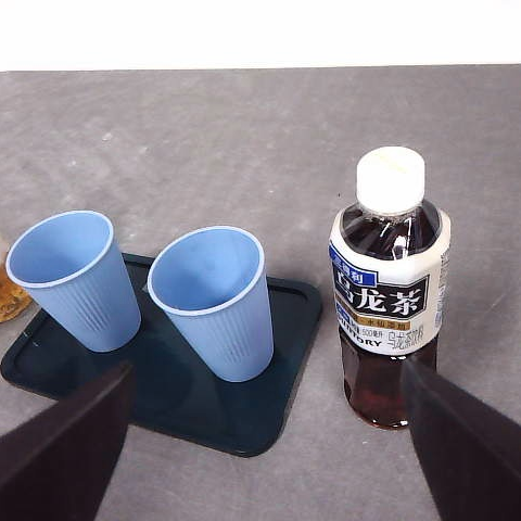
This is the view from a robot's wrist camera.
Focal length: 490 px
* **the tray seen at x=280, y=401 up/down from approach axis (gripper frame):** down by 16.2 cm
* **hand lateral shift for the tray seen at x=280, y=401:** right by 1.0 cm
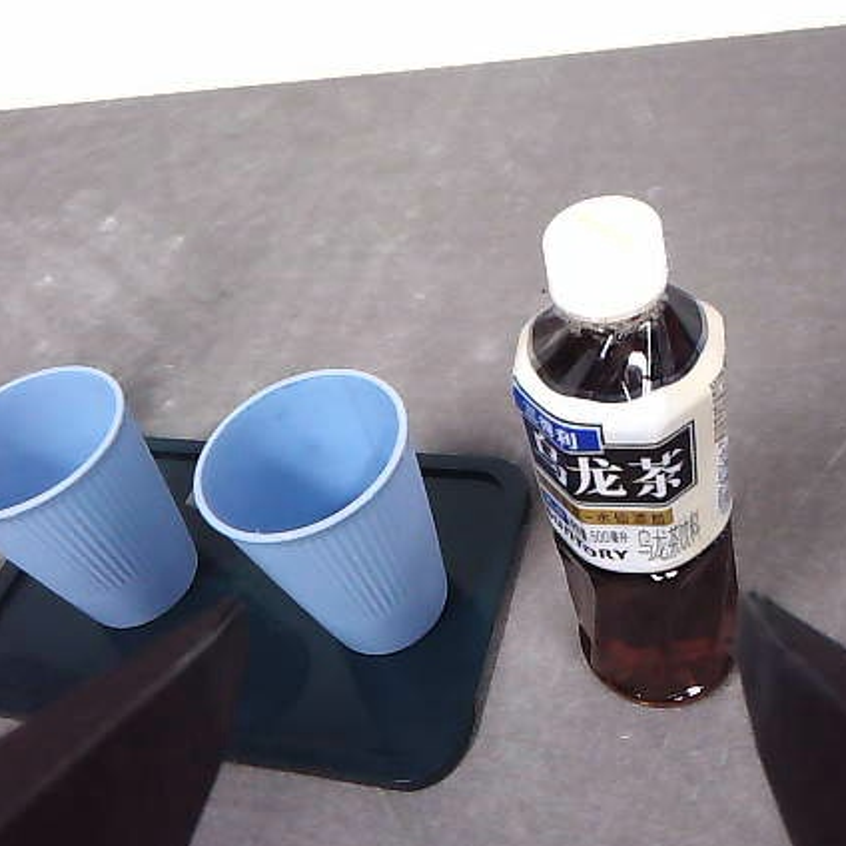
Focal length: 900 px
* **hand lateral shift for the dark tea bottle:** right by 3.7 cm
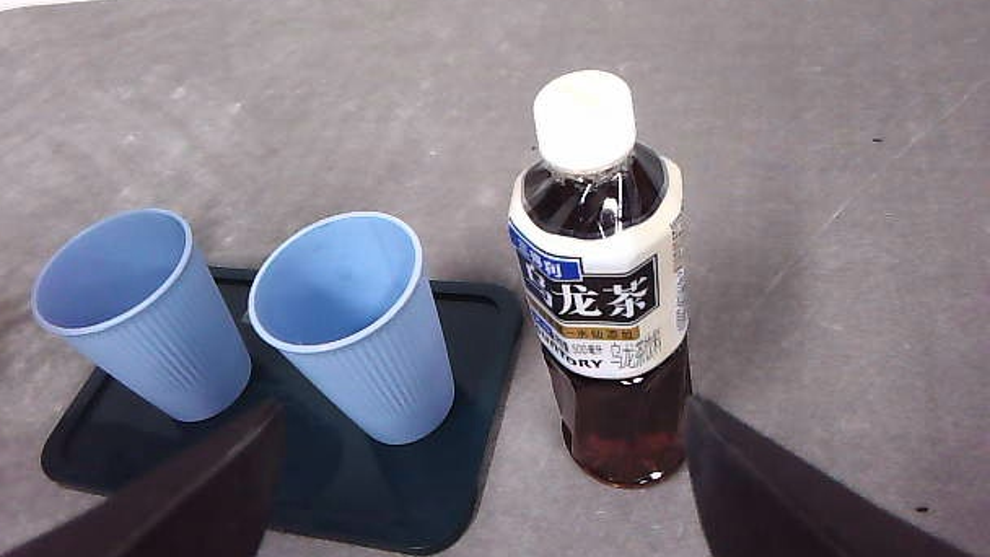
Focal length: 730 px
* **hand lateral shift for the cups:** left by 16.3 cm
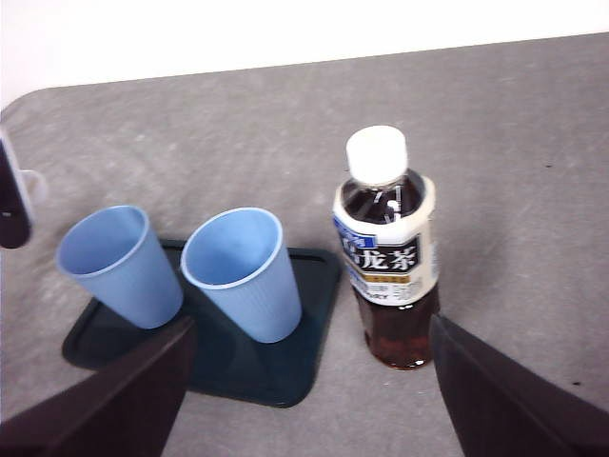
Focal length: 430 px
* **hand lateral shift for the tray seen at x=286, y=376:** left by 2.2 cm
